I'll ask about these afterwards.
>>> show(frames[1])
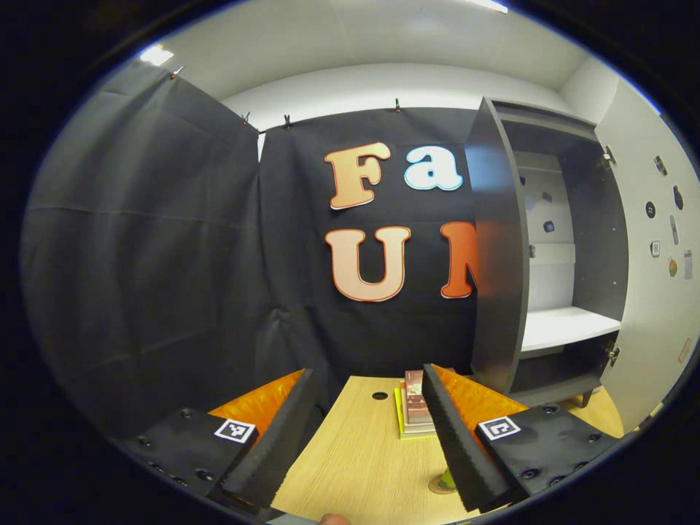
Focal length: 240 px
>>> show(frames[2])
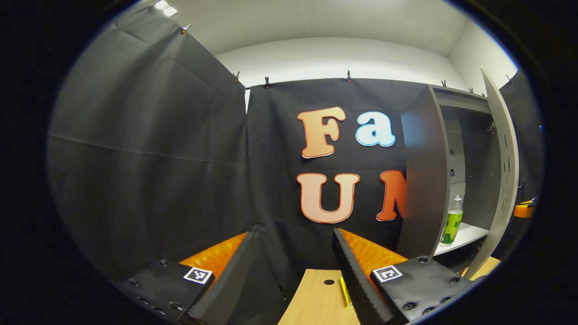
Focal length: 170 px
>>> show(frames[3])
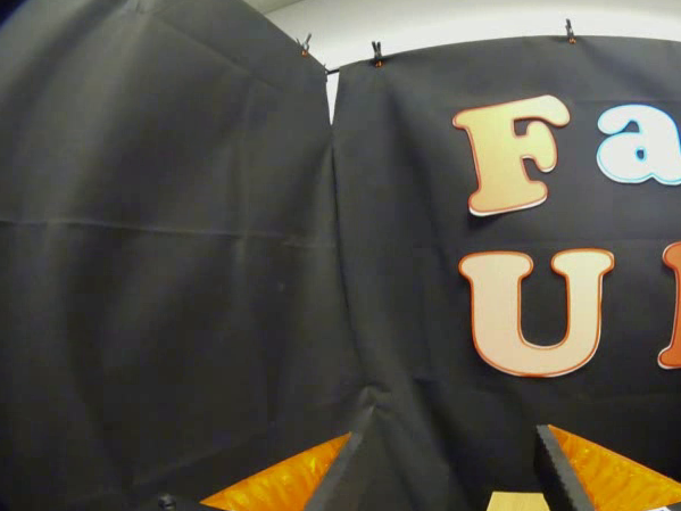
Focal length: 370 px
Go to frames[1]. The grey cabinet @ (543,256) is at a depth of 57.1 centimeters.
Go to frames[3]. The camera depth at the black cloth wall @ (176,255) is 55.1 centimeters.
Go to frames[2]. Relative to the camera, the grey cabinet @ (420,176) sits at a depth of 50.9 centimeters.
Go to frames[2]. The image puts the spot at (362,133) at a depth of 90.4 centimeters.
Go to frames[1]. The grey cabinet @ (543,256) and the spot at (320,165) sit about 101.1 centimeters from each other.
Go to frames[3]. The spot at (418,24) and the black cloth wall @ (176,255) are 113.4 centimeters apart.
